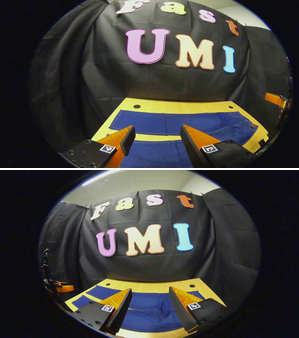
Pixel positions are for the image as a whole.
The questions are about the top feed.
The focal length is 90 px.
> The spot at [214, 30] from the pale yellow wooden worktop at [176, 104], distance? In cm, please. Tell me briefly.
Just about 73.8 cm.
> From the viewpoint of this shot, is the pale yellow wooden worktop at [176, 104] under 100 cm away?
Yes
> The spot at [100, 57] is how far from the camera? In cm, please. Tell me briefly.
It's roughly 55.3 cm from the lens.
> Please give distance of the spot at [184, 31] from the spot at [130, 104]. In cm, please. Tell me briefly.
68.9 cm or so.
